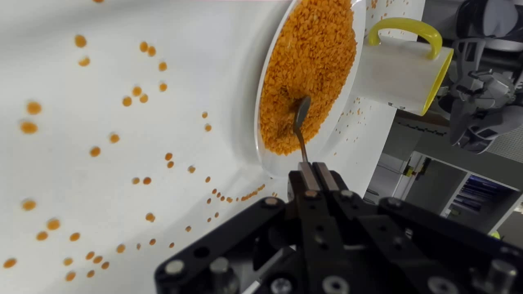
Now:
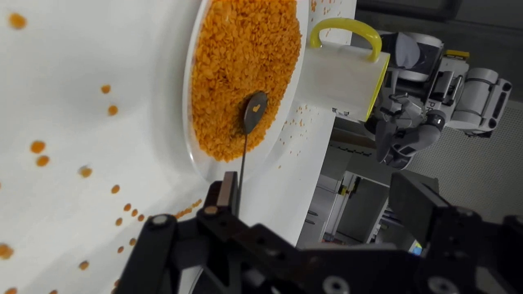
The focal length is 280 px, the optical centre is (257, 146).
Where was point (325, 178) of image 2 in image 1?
[389, 158]
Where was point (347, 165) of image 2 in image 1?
[416, 145]
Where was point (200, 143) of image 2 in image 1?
[265, 144]
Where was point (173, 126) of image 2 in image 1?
[246, 132]
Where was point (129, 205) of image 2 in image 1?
[215, 189]
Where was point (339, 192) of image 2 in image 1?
[404, 172]
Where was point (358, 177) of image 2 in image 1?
[427, 158]
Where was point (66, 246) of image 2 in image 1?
[180, 216]
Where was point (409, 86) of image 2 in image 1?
[499, 57]
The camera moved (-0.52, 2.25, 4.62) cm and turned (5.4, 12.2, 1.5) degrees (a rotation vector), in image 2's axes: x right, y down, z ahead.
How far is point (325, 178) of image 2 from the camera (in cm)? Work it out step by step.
Same point in image 1: (389, 158)
Lens distortion: small
Corrected for the turn = (389, 158) rotated by (-5.4, -12.2, -1.5) degrees = (323, 180)
Shift in x = 323 − 325 = -2 px, too small to triangulate
Depth by eye ≈ 223.4 cm
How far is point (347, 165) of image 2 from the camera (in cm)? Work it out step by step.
Same point in image 1: (416, 145)
Lens distortion: small
Corrected for the turn = (416, 145) rotated by (-5.4, -12.2, -1.5) degrees = (345, 167)
Shift in x = 345 − 347 = -2 px, too small to triangulate
Depth by eye ≈ 245.0 cm
